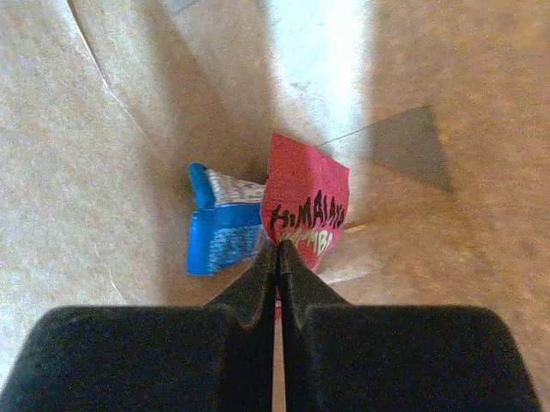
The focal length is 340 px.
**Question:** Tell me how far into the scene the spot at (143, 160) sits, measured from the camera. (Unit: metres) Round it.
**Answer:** About 0.20 m

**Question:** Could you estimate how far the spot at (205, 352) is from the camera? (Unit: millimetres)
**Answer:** About 32 mm

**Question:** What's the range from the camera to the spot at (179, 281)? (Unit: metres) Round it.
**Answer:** About 0.22 m

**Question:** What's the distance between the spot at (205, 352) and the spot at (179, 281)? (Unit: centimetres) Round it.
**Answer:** About 20 cm

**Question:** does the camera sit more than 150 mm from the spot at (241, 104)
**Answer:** Yes

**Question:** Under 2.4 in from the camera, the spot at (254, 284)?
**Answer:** No

